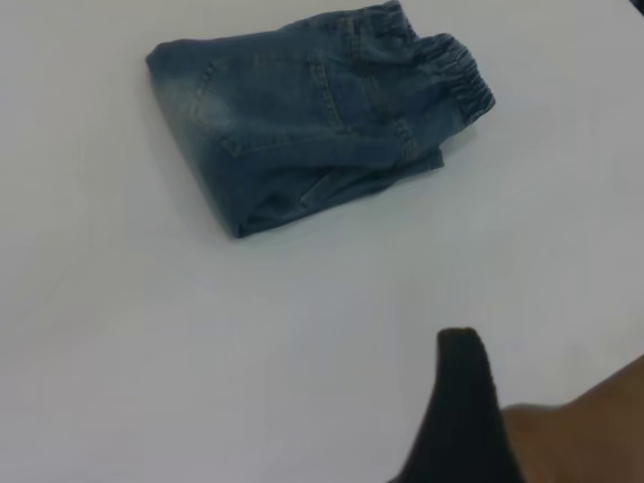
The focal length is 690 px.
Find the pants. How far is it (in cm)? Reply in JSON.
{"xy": [306, 110], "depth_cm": 59.6}
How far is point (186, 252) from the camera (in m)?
0.57
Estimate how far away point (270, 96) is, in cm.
59.6
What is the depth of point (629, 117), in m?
0.75
